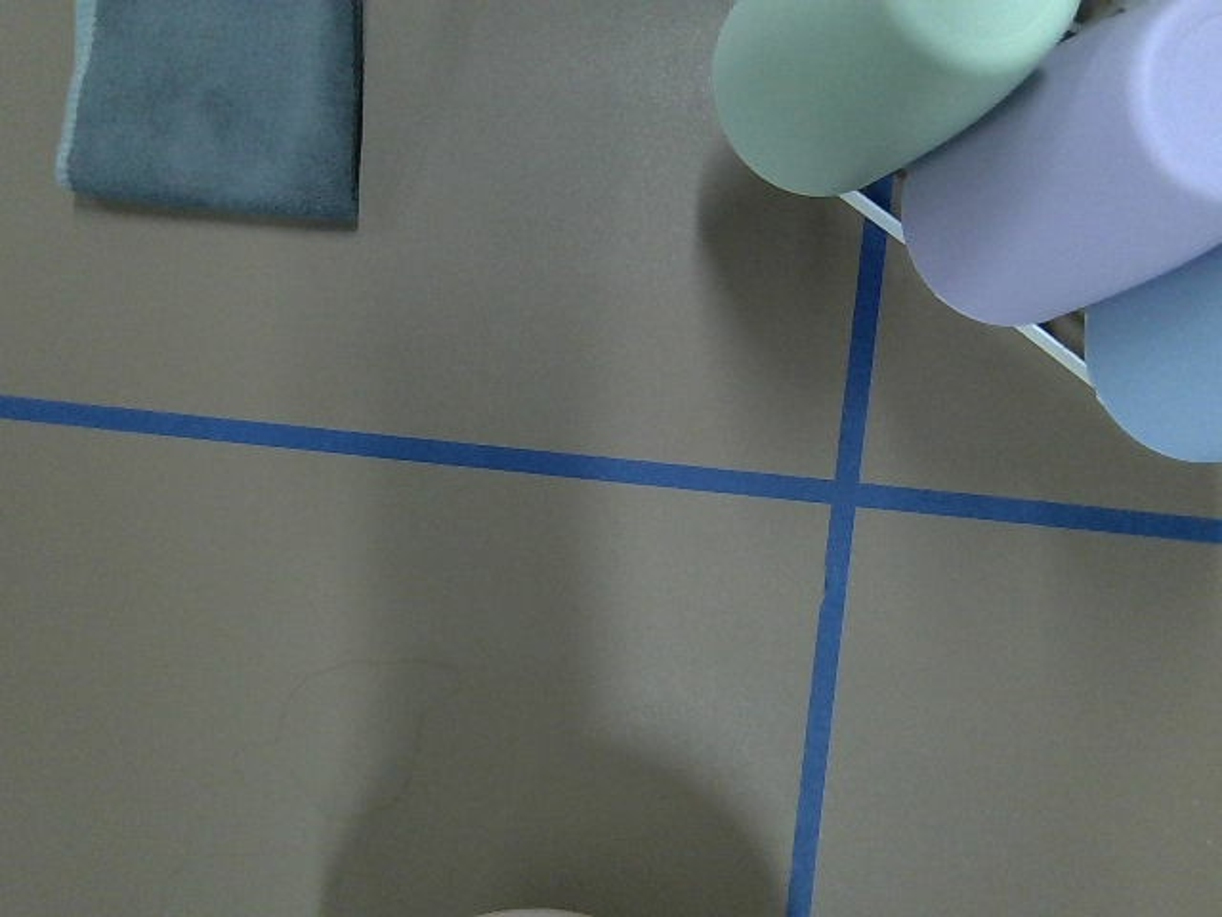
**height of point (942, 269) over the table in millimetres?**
Approximately 75 millimeters.

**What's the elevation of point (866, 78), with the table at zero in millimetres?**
Approximately 136 millimeters.

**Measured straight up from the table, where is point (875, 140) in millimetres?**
Approximately 109 millimeters.

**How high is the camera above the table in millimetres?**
Approximately 369 millimeters.

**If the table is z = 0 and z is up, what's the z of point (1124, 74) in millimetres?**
Approximately 157 millimeters.

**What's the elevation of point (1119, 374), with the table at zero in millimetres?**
Approximately 75 millimeters.

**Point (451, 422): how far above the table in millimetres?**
Approximately 0 millimeters.

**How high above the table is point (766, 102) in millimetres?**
Approximately 94 millimeters.

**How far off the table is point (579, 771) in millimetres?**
Approximately 0 millimeters.

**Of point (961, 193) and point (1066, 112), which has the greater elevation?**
Point (1066, 112).

